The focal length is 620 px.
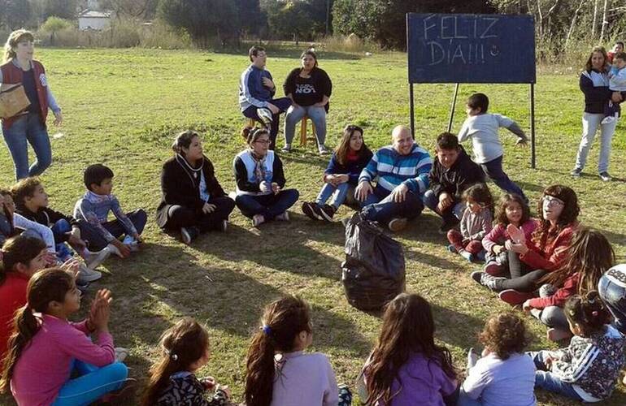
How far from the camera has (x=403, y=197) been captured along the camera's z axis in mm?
6227

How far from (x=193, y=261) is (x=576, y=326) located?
3.38 meters

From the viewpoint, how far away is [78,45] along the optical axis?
35781 millimetres

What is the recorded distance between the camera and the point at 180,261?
5684 millimetres

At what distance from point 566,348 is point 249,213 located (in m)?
3.70

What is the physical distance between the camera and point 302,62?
9.45 metres

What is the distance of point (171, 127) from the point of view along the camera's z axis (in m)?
11.3

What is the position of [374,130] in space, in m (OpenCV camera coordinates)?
(1.09, -1.29, 11.09)

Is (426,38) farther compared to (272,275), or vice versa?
(426,38)

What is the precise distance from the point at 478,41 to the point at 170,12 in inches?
1251

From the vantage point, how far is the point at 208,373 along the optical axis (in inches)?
153

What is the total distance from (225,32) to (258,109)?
96.3 ft

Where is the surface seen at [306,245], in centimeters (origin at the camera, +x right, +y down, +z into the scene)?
(-6, 41, 606)

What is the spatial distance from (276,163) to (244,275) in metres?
1.76

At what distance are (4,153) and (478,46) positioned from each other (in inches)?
283

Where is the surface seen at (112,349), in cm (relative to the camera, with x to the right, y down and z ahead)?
(-112, 82, 349)

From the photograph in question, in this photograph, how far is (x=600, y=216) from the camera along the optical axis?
22.0ft

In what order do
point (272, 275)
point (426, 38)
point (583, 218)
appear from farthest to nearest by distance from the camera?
1. point (426, 38)
2. point (583, 218)
3. point (272, 275)

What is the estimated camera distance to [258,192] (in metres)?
6.64

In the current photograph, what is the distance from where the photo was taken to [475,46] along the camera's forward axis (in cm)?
828

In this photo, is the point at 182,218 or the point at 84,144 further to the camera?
the point at 84,144

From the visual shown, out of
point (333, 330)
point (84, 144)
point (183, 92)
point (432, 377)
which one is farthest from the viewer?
point (183, 92)

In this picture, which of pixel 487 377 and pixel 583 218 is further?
pixel 583 218
